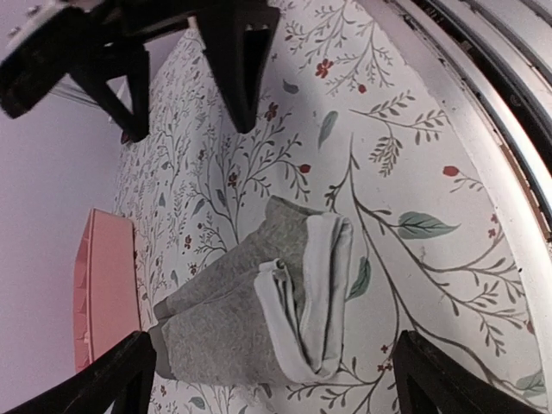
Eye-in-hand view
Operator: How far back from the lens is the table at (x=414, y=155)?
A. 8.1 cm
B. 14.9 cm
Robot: B
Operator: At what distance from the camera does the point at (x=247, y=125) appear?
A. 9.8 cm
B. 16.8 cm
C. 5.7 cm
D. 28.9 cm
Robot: B
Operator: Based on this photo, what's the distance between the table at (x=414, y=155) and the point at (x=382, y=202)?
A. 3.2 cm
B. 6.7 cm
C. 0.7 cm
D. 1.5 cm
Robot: A
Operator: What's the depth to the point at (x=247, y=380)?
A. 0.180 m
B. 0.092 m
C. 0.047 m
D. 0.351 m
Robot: A
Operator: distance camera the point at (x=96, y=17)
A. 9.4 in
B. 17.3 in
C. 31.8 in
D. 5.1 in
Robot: D
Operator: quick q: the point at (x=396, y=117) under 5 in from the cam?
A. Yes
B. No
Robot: B
